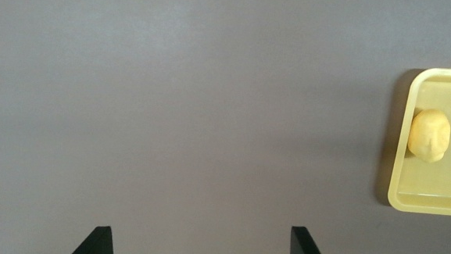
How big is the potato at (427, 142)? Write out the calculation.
True size ~ 8.9 cm
Edges: (424, 160), (435, 109)
Apparent size = sqrt((435 - 424)**2 + (160 - 109)**2) = 52 px
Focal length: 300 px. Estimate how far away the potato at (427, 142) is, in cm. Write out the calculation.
Distance = focal length * true size / apparent size = 300 * 8.9 / 52 = 51.3 cm
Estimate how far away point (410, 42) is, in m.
0.514
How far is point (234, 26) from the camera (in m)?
0.537
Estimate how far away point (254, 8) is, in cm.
52.6
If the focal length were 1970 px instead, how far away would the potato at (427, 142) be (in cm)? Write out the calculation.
Distance = focal length * true size / apparent size = 1970 * 8.9 / 52 = 337.2 cm
